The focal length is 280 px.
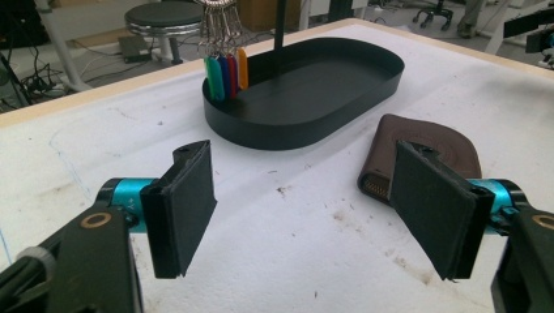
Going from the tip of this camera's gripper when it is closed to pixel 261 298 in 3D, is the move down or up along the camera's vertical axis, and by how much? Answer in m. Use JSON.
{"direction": "down", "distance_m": 0.077}

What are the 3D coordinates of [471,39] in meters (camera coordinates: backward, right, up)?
(-2.613, 1.802, 1.087)

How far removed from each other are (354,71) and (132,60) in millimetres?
1906

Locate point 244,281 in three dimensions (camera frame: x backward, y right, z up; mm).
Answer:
(-176, -20, -78)

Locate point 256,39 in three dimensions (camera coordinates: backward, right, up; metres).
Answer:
(-2.340, -0.169, 0.966)

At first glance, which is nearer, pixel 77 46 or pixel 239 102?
pixel 239 102

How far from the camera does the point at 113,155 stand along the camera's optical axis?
0.847 ft

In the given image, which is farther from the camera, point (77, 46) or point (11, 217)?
point (77, 46)

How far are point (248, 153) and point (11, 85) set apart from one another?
1.48 m

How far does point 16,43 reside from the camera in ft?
6.33

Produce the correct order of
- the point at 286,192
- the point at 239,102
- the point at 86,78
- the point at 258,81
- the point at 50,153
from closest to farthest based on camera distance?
the point at 286,192, the point at 50,153, the point at 239,102, the point at 258,81, the point at 86,78

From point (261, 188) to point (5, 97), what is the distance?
60.03 inches

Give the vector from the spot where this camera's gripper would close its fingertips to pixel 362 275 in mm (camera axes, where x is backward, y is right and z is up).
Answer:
(-69, 46, -70)

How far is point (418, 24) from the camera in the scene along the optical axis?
2.92 meters

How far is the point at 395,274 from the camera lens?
18.4cm

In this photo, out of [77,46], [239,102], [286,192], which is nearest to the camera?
[286,192]

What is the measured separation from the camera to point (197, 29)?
1032mm

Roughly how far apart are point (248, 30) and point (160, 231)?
2.73 metres

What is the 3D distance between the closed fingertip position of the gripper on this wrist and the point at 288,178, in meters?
0.13

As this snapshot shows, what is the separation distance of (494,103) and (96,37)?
2.47m

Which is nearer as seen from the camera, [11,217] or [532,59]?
[11,217]

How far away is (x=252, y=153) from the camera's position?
0.27 m

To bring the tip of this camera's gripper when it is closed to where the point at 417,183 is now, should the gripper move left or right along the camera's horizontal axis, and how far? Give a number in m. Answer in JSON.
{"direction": "right", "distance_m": 0.036}

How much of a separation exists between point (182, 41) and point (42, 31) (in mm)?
946

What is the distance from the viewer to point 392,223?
0.707 feet

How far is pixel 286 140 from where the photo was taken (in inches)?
10.53

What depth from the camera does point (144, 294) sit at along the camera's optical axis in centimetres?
16.6
